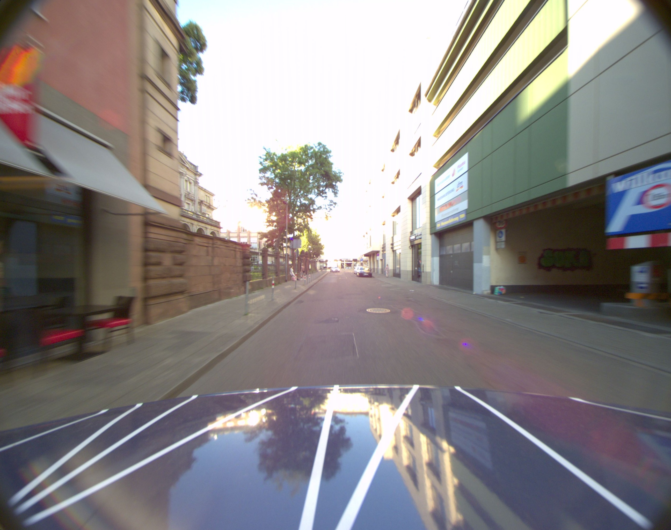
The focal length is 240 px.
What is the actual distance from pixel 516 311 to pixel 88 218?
1194cm

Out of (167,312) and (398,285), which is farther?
(398,285)

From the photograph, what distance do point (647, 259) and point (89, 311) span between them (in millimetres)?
21874

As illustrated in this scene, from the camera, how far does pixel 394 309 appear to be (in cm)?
904

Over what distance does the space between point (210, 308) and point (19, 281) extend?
14.2 ft

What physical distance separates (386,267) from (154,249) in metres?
28.1

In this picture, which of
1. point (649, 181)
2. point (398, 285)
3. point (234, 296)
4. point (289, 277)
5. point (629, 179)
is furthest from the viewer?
point (289, 277)

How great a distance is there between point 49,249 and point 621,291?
21.3m

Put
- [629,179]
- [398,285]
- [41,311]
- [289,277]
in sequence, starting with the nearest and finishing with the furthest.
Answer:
[41,311]
[629,179]
[398,285]
[289,277]

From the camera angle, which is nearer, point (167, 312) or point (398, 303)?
point (167, 312)

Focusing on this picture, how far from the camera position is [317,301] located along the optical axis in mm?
11428

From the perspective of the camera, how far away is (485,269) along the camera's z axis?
11914mm

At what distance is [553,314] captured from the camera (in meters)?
7.66

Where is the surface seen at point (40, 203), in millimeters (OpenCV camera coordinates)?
(-5646, -1228, 4495)

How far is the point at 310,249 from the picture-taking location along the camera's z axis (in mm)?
46681

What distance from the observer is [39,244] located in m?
4.53

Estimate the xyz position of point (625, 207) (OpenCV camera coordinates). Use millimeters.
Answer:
(7318, -1529, 5974)

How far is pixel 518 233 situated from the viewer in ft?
39.7

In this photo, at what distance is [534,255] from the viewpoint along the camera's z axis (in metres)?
12.1

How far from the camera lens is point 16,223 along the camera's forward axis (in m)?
4.41

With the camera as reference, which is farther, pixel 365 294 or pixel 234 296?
pixel 365 294

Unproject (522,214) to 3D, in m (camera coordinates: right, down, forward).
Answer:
(7.76, -2.20, 9.87)

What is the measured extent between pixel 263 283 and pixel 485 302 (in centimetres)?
1192
